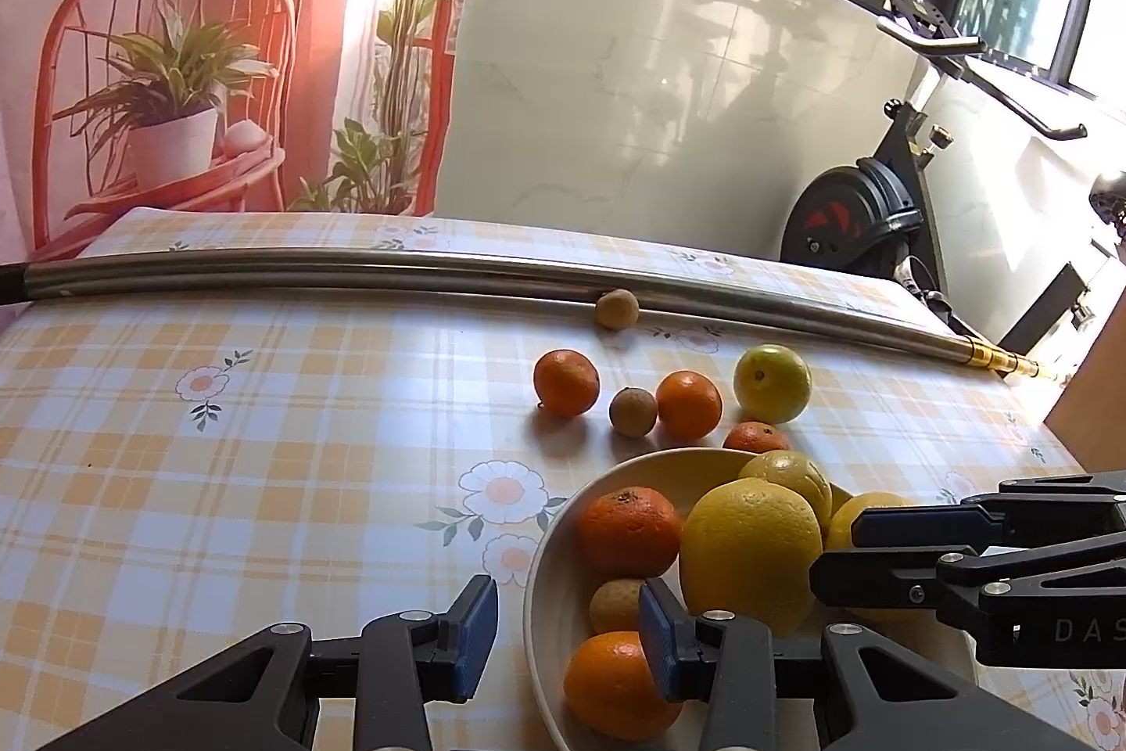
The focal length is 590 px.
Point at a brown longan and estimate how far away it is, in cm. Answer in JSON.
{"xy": [632, 412], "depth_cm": 29.4}
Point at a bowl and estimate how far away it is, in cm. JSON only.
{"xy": [545, 588], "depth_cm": 19.8}
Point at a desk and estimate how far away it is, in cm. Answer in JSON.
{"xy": [263, 471], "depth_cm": 23.9}
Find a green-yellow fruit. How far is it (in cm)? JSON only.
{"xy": [772, 382], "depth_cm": 31.8}
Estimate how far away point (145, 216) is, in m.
0.429
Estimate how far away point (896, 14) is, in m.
0.838
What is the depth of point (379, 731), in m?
0.065
